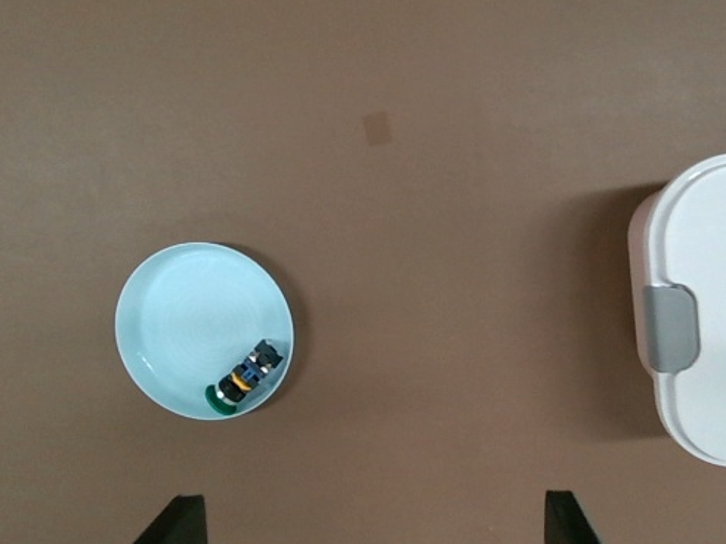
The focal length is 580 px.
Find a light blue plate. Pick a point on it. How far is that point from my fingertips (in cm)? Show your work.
Where the fingertips would meet: at (379, 502), depth ≈ 16.4 cm
Light blue plate: at (195, 308), depth ≈ 59.2 cm
Ahead = object depth − fingertip depth = 59.2 − 16.4 = 42.8 cm
Right of the fingertips ≈ -21.7 cm
Down from the fingertips ≈ -3.9 cm
Distance = √(ahead² + right² + down²) = √(42.8² + (-21.7)² + (-3.9)²) = 48.1 cm
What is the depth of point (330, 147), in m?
0.562
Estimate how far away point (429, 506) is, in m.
0.611
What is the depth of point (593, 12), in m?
0.529
